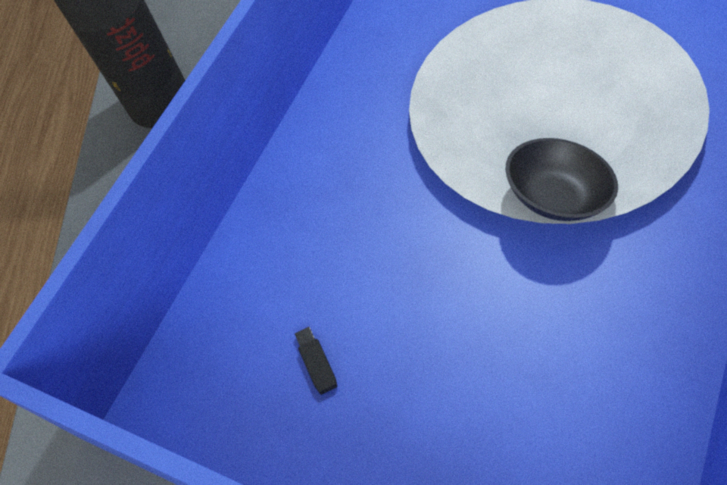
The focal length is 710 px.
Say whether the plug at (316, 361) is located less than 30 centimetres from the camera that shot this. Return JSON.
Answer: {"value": false}
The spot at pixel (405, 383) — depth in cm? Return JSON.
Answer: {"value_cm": 48.3}
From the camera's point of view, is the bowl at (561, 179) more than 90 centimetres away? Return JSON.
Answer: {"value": false}
